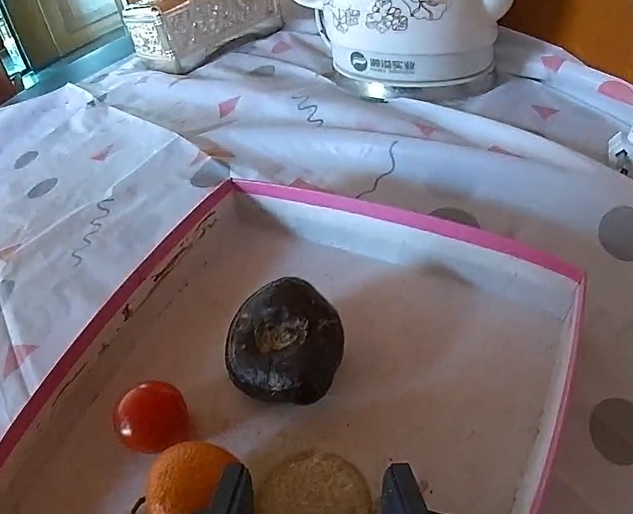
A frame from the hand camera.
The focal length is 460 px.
> Tell me how far into the scene point (72,298) sits, measured from the camera. Answer in a sentence.
The z-distance from the camera to point (72,298) is 247 mm.
> Next: point (145,251) or point (39,358), which is closer to the camera? Answer in a sentence.
In this photo, of point (145,251) and point (39,358), the one closer to the camera is point (39,358).
> which is nearer, point (469,68) or point (504,417)
Answer in a sentence.
Between point (469,68) and point (504,417), the one closer to the camera is point (504,417).
> How distant is point (504,417) from point (315,329)? Answer in a sentence.
The 3D distance between point (315,329) and point (504,417) comes to 81 mm.
> does point (315,329) exceed 300 mm in distance from the camera
no
